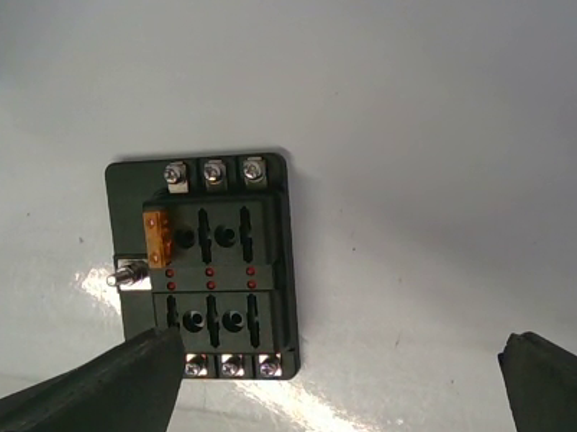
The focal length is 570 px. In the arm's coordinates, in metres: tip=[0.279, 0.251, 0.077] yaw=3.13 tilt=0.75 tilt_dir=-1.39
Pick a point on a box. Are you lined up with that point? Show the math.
Box: pixel (203, 268)
Spot straight below the gripper: (368, 298)
Gap right in the picture: about -0.056 m
Gap up in the picture: about 0.013 m
Picture right, in the arm's axes = (cos(yaw), sin(yaw)) = (cos(3.13), sin(3.13)) = (-1.000, 0.012)
Picture up, in the arm's axes = (-sin(yaw), cos(yaw)) = (-0.012, -1.000)
Move = gap right * picture right + gap up * picture up = -0.056 * (-1.000, 0.012) + 0.013 * (-0.012, -1.000) = (0.056, -0.014) m
New position = tip + move = (0.279, 0.251) + (0.056, -0.014) = (0.335, 0.237) m
Distance to move = sqrt(0.056^2 + (-0.014)^2) = 0.058 m
Lined up (within 0.02 m)? 0.058 >= 0.02, so no
